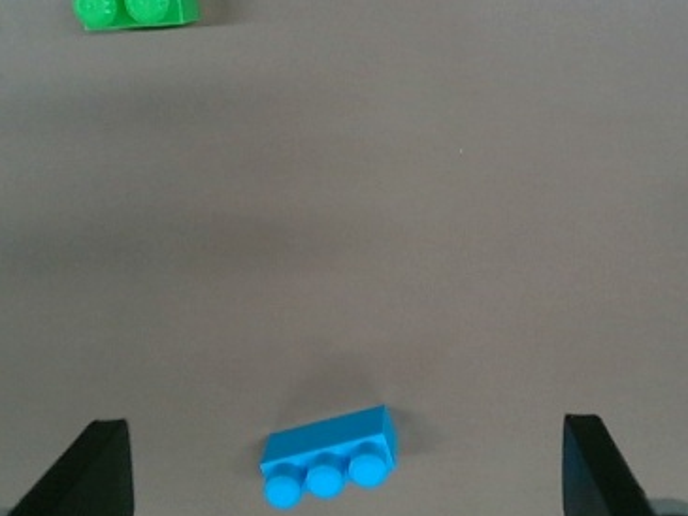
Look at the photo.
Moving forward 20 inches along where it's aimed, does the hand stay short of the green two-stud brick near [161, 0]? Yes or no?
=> no
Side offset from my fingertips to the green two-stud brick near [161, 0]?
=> left 5.1 inches
